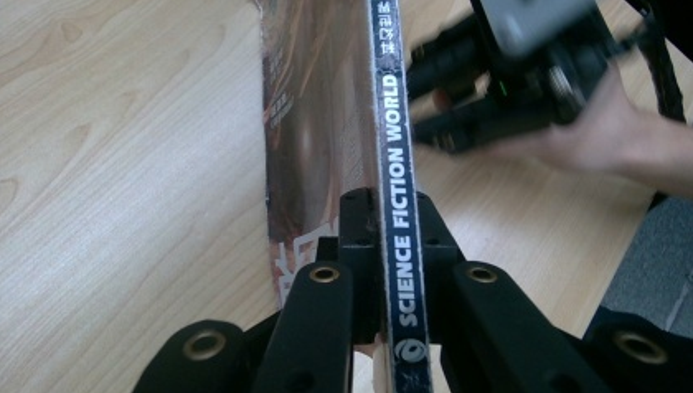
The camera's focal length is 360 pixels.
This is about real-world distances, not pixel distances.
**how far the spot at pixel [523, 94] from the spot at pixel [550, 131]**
1.4 inches.

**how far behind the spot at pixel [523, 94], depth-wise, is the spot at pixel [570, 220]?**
4.9 inches.

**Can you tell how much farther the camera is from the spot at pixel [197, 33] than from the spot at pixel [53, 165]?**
1.6 inches.

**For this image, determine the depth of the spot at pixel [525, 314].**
2.4 inches.

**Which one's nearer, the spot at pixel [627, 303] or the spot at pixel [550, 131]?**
The spot at pixel [550, 131].

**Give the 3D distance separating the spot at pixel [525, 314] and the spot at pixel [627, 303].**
51.8 inches.

